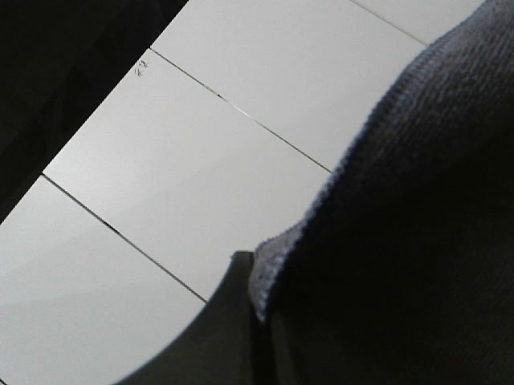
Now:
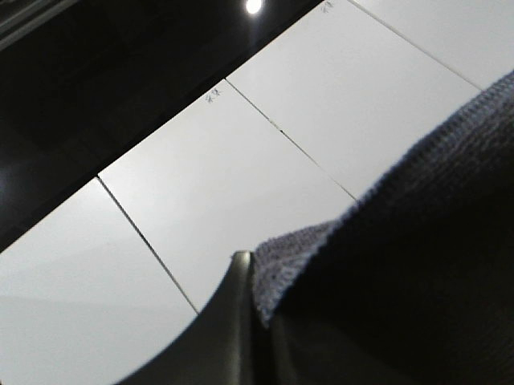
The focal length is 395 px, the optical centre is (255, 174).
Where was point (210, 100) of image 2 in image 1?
[139, 74]
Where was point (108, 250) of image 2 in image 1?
[76, 244]
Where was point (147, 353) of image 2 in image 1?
[141, 325]
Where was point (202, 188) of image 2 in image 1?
[155, 167]
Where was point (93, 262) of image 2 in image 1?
[65, 258]
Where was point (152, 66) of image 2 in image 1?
[50, 16]
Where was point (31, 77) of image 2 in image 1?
out of view
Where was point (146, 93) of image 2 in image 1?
[50, 48]
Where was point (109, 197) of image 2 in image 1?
[62, 193]
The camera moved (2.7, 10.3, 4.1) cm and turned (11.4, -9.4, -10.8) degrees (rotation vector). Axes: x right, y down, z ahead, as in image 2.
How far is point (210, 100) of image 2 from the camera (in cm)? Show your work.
Same point in image 1: (139, 74)
Lens distortion: small
With the camera's turn undone = (139, 74) rotated by (-11.4, 9.4, 10.8) degrees = (221, 143)
Disparity in y = 143 - 100 = 43 px
Pixels from centre = 143 - 174 = -31 px
Depth = (focal length * move down - pixels from centre * move ahead) / disparity = (395 * 10.3 - (-31) * 4.1) / 43 = (4068.5 - (-127.1)) / 43 = 4195.6 / 43 = 97.6 cm
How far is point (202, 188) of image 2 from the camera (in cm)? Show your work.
Same point in image 1: (155, 167)
Lens distortion: small
With the camera's turn undone = (155, 167) rotated by (-11.4, 9.4, 10.8) degrees = (216, 233)
Disparity in y = 233 - 188 = 45 px
Pixels from centre = 233 - 174 = 59 px
Depth = (focal length * move down - pixels from centre * move ahead) / disparity = (395 * 10.3 - 59 * 4.1) / 45 = (4068.5 - 241.9) / 45 = 3826.6 / 45 = 85.0 cm
